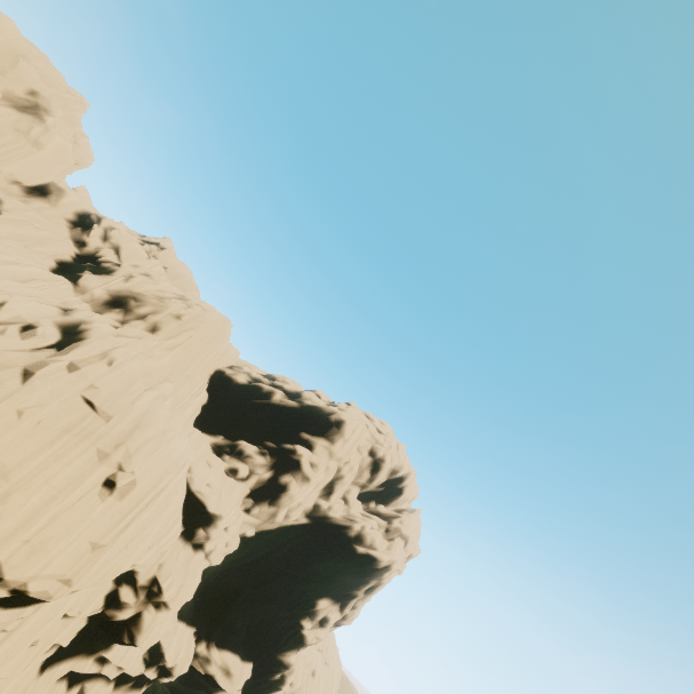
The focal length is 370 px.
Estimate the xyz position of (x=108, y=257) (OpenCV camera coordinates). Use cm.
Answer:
(-2273, -838, 3463)

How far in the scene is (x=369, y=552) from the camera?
38079 mm

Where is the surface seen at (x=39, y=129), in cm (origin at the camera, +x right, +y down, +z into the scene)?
(-2699, -1895, 3214)

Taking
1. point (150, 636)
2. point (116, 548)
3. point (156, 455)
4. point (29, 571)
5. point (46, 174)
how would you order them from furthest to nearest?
1. point (46, 174)
2. point (150, 636)
3. point (156, 455)
4. point (116, 548)
5. point (29, 571)

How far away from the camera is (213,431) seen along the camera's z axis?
3339 centimetres

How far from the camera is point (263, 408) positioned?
3705 cm

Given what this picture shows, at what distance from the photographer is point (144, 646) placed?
23139 millimetres

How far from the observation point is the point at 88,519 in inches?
691

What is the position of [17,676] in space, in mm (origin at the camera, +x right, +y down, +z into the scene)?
(-17011, 17011, 18364)

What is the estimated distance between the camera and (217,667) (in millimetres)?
35635

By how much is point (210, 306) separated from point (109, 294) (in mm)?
9890

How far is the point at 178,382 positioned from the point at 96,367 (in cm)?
938

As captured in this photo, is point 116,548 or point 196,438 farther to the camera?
point 196,438

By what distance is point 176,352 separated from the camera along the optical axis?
1173 inches

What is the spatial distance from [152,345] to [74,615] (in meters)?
16.3

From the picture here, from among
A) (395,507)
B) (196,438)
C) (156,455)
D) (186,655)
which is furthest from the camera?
(395,507)

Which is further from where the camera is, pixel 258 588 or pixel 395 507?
pixel 395 507

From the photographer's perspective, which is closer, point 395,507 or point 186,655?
point 186,655

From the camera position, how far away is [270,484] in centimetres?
3319

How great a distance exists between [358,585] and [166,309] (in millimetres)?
36254

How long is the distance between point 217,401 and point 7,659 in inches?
888

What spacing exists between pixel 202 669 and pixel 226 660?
2319 mm

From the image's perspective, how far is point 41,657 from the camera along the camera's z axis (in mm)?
20772
